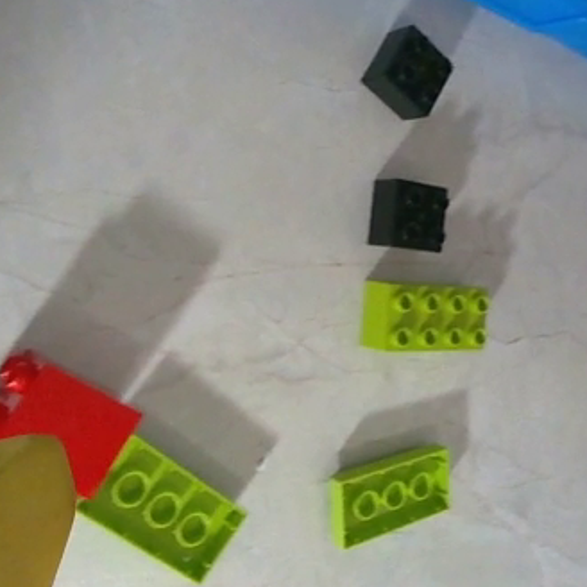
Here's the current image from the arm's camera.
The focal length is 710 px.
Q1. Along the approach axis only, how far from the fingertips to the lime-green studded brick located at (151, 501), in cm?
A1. roughly 11.9cm

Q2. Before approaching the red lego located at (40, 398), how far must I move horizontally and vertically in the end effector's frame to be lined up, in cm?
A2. left by 10.9cm / down by 8.0cm

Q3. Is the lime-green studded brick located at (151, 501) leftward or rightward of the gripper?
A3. left

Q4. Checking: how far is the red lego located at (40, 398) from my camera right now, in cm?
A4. roughly 22.2cm

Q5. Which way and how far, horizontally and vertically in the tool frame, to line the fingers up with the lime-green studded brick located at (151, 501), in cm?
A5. left by 8.7cm / down by 14.1cm

